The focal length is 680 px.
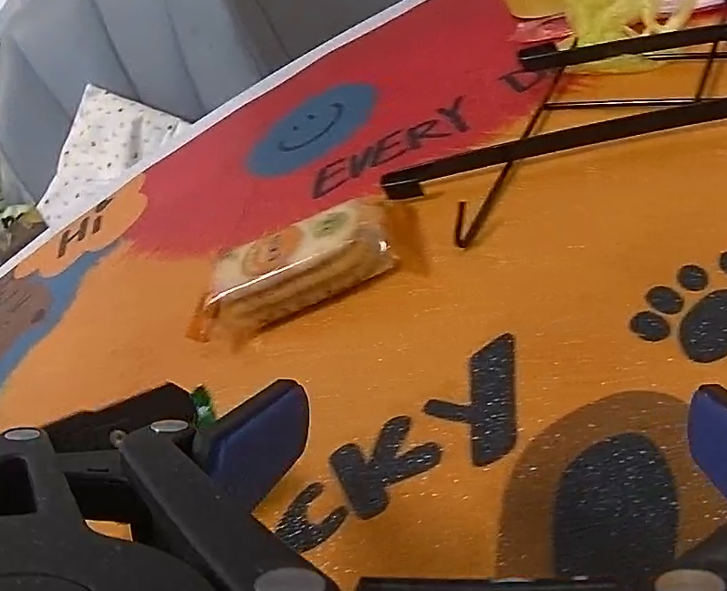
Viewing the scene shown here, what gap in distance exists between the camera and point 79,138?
1.003 meters

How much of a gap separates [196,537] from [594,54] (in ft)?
1.004

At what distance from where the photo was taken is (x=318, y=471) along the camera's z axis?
238 mm

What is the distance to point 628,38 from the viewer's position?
29.5 cm

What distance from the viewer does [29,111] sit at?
1001 mm

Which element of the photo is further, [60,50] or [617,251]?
[60,50]

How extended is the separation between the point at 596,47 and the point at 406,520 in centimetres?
23.7

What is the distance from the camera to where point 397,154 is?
1.162 ft

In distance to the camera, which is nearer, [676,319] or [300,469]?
[676,319]

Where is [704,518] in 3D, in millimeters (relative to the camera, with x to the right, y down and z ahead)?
(87, 61, 158)

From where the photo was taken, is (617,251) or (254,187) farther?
(254,187)

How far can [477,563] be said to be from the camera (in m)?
0.185

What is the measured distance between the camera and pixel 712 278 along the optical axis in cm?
20.5

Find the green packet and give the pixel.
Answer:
(200, 400)

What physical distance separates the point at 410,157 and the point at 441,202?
5.1 cm

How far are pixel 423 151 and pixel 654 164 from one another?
0.415ft

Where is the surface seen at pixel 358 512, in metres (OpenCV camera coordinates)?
(-0.004, 0.071, 0.218)

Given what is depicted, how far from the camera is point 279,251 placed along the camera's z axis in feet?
0.977
